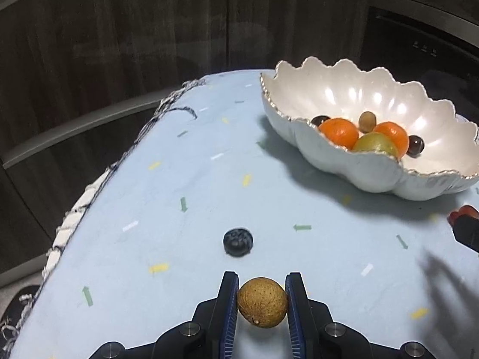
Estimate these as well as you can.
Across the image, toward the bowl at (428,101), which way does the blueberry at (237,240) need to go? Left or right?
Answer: right
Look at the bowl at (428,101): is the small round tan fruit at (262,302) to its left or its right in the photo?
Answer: left
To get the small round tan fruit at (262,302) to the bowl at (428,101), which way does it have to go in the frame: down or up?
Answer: up
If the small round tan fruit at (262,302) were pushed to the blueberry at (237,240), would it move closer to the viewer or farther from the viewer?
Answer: farther
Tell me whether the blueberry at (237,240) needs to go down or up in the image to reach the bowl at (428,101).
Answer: up
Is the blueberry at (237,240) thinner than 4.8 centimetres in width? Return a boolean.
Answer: true
